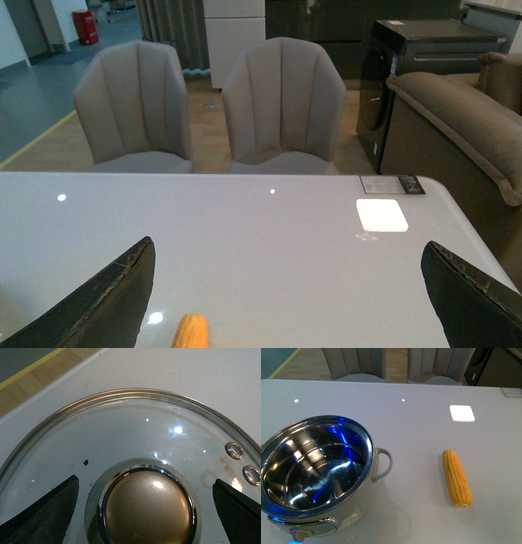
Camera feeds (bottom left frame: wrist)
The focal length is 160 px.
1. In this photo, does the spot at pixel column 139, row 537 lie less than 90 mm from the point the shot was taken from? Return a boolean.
True
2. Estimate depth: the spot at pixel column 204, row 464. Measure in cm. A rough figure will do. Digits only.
15
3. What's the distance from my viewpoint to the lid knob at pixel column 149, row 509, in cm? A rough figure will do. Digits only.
8
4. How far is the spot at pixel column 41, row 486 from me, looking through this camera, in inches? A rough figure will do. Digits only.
5
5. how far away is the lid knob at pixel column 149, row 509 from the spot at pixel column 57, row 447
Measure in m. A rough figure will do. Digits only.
0.11
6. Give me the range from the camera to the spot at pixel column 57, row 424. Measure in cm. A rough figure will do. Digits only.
16
